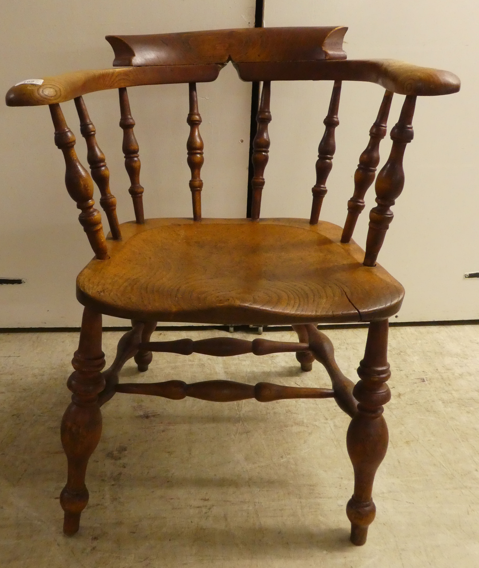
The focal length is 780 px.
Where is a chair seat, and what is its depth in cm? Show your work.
Pixel: (238, 273)
Endpoints: (83, 268), (401, 287)
Size in pixels = √((401 − 83)² + (287 − 268)²) = 319 px
True size ≈ 44.7 cm
Distance = focal length × true size ÷ size in pixels = 780 × 44.7 ÷ 319 = 109.3 cm
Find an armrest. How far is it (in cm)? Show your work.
Pixel: (357, 71)
Endpoints: (233, 64), (460, 81)
Size in pixels = √((460 − 233)² + (81 − 64)²) = 228 px
True size ≈ 33.5 cm
Distance = focal length × true size ÷ size in pixels = 780 × 33.5 ÷ 228 = 114.6 cm
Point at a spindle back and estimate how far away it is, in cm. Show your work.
Pixel: (251, 67)
Endpoints: (9, 105), (455, 91)
Size in pixels = √((455 − 9)² + (105 − 91)²) = 446 px
True size ≈ 72.2 cm
Distance = focal length × true size ÷ size in pixels = 780 × 72.2 ÷ 446 = 126.3 cm
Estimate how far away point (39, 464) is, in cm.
129.2
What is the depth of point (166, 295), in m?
1.04
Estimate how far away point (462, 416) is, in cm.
143.5
